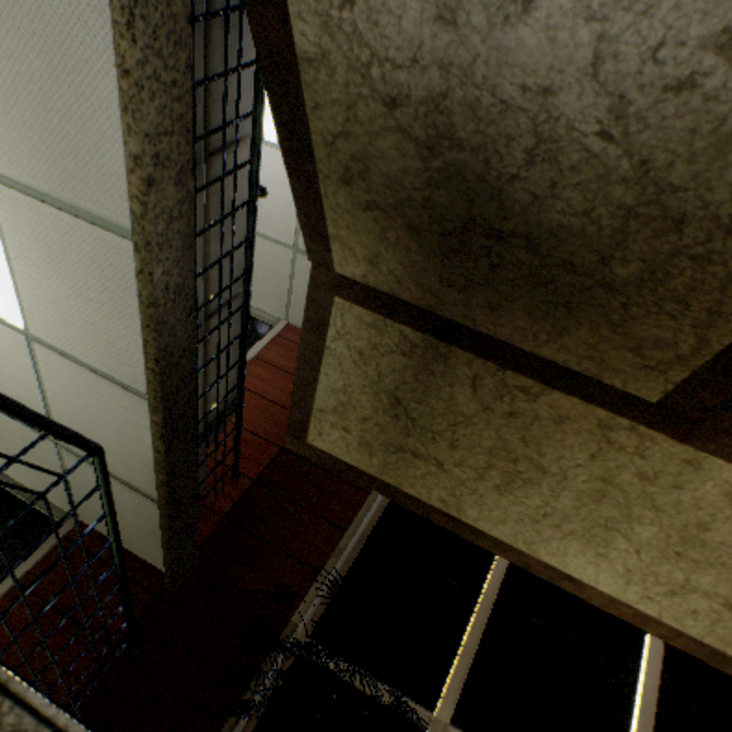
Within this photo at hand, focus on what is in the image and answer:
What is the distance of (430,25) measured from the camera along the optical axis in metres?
2.33

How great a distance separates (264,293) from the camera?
7211mm

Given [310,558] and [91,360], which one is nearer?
[91,360]

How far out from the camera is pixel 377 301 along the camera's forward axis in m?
4.44

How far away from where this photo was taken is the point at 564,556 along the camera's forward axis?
5.00 m

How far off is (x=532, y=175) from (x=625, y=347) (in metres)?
1.30

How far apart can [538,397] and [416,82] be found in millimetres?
2415

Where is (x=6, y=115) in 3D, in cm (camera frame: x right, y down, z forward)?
(-157, -108, 254)

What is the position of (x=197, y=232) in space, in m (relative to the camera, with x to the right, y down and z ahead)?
(-0.98, -0.74, 3.39)

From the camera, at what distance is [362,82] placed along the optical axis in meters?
2.71

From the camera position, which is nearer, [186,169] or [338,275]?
[186,169]

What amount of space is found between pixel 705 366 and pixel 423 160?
1.82 meters

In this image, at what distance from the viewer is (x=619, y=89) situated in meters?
2.23

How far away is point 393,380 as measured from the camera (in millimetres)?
4773

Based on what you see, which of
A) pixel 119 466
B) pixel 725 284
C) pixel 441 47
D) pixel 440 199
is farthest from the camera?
pixel 119 466

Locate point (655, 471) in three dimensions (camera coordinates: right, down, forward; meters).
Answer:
(1.93, 0.75, 4.24)

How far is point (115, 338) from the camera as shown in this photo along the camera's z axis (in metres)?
3.07

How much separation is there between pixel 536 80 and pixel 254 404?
4.44 metres

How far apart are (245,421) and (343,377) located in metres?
1.50

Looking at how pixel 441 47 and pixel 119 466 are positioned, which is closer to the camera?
pixel 441 47

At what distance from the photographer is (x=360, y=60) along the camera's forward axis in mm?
2610

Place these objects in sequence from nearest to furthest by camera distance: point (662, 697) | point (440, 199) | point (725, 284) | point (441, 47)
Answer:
point (441, 47) → point (725, 284) → point (440, 199) → point (662, 697)

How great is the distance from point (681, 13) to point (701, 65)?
0.18 metres
